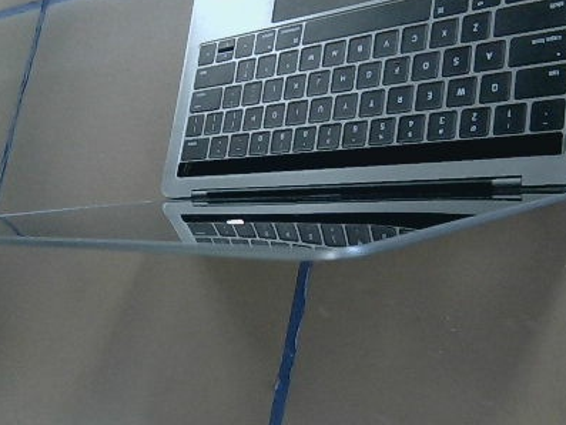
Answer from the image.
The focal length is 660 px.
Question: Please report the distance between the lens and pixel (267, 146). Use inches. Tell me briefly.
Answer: Pixel (267, 146) sits about 17.3 in away.

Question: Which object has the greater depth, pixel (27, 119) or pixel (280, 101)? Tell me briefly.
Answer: pixel (27, 119)

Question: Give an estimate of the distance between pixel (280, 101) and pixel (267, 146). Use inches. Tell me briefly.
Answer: I get 1.2 in.

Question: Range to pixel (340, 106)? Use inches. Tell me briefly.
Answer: Around 16.1 in.

